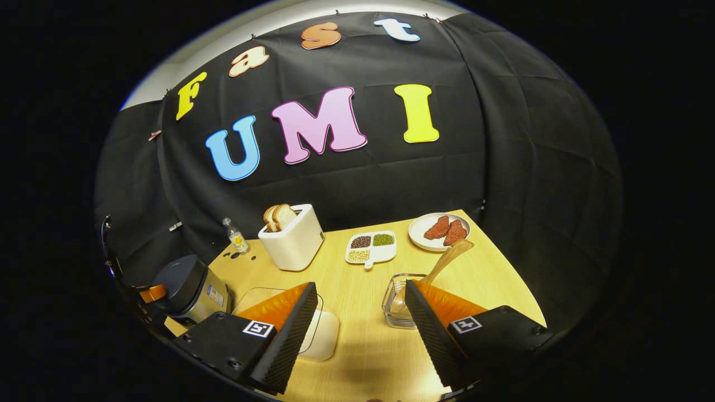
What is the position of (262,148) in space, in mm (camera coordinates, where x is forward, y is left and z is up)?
(669, 428, 290)

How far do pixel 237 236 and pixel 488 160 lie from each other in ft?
4.216

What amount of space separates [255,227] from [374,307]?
769 millimetres

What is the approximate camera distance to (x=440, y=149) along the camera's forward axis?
2.351 ft

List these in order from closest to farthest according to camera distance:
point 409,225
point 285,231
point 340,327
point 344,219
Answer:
point 340,327
point 285,231
point 409,225
point 344,219

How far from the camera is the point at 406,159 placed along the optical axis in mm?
732

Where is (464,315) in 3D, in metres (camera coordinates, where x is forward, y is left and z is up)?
(0.071, -0.061, -0.073)

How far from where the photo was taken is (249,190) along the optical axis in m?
0.742

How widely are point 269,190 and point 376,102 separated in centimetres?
64.7

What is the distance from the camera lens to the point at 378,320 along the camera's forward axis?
0.302 m

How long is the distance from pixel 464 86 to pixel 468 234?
0.812m

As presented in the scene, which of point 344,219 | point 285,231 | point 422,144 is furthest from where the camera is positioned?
point 344,219

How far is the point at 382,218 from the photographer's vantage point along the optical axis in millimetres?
839

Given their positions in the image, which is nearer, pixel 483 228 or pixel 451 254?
pixel 451 254

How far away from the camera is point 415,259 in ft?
1.523

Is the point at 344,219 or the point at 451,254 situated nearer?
the point at 451,254

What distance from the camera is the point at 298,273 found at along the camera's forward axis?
1.678ft

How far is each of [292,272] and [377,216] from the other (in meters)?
0.477

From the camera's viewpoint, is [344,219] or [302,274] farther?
[344,219]

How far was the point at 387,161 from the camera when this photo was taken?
731mm

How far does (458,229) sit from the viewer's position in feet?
1.671

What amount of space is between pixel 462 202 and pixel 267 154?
995 millimetres

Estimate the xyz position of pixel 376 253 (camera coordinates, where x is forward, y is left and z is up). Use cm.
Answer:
(51.9, -5.4, -16.2)
